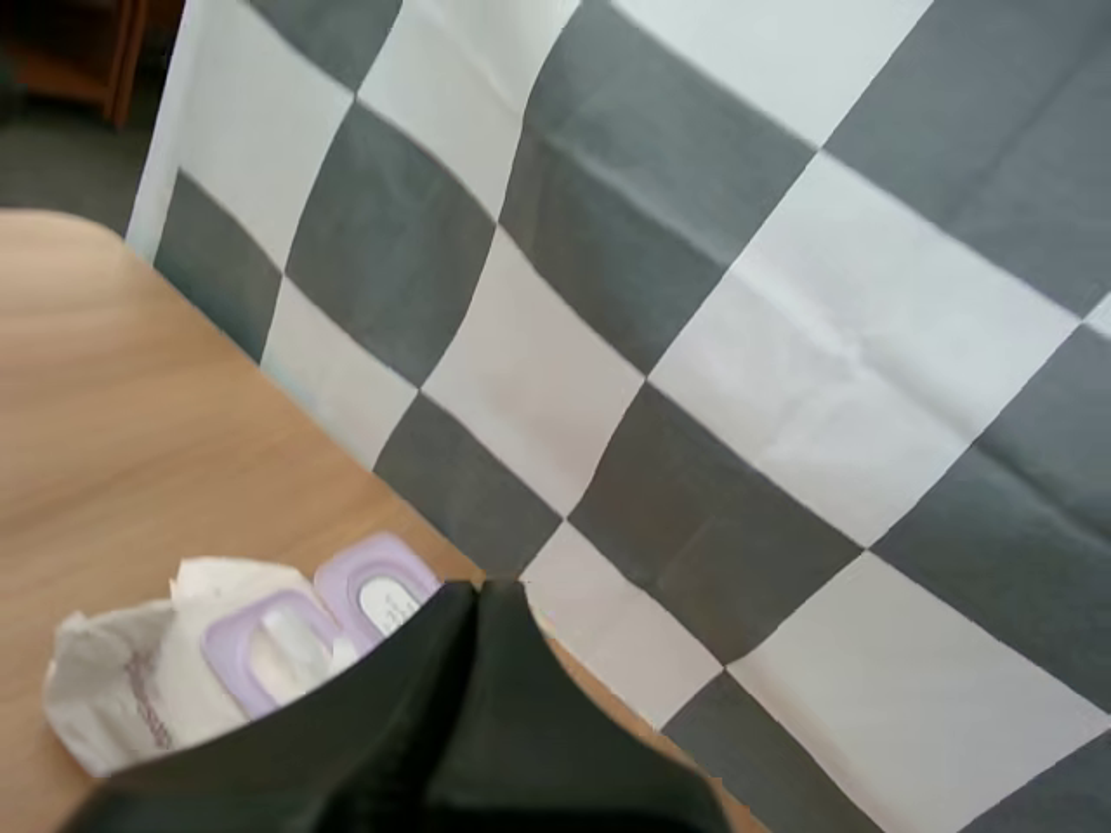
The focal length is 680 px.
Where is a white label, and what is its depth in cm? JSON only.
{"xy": [387, 603], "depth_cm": 34.9}
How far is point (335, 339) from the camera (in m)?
0.514
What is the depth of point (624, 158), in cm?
35.0
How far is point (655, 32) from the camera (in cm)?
33.2
